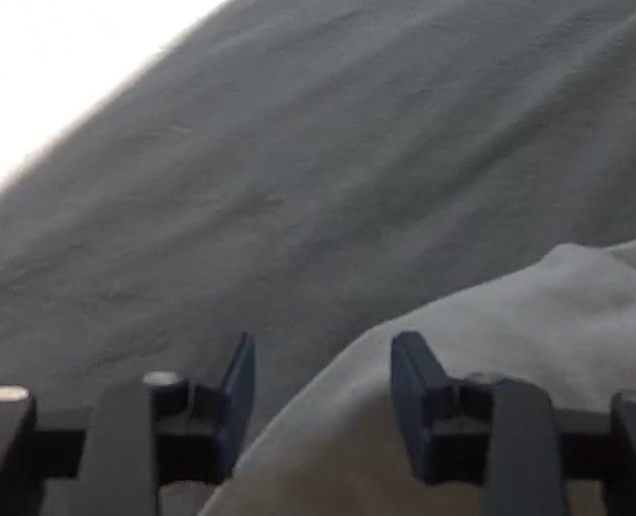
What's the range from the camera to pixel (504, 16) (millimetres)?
I'd say 425 mm.
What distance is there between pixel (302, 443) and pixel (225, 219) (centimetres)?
The distance is about 16 cm.
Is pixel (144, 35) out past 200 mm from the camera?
yes
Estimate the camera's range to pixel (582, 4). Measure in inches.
That's 17 in.
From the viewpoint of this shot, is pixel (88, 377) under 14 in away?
yes
